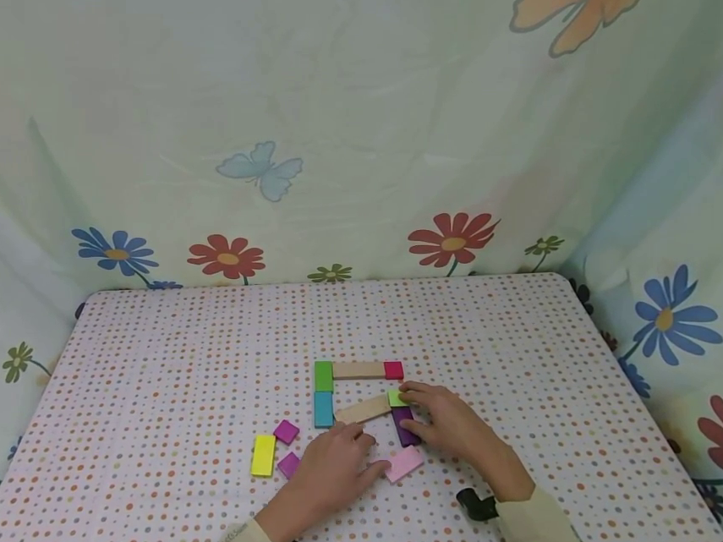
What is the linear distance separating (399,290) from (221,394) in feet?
1.35

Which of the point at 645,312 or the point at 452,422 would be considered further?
the point at 645,312

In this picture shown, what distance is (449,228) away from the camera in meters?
0.74

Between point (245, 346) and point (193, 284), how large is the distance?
8.19 inches

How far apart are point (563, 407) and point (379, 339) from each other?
30.8 centimetres

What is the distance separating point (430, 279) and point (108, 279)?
0.68m

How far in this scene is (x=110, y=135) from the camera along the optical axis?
0.50 meters

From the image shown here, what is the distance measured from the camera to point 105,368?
69.6 cm

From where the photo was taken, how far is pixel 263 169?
0.58 meters

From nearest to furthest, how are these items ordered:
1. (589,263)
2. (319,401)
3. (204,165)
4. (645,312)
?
(204,165) < (319,401) < (645,312) < (589,263)

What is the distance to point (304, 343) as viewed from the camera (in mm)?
755

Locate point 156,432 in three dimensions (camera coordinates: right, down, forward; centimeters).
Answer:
(-33.8, 29.7, 62.7)

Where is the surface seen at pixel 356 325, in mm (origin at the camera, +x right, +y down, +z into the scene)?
(-11, 117, 788)

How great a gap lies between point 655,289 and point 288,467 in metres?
0.66

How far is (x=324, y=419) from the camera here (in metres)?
0.64

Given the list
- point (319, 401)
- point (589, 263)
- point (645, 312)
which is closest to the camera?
point (319, 401)

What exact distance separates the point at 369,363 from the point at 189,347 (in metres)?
0.34

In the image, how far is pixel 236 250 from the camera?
2.424 ft

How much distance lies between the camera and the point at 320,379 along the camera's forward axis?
690mm

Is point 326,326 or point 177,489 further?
point 326,326

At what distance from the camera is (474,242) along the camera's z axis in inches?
30.63

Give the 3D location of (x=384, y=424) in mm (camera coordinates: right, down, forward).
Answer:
(34, 269, 653)

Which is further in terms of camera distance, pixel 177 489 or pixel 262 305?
pixel 262 305
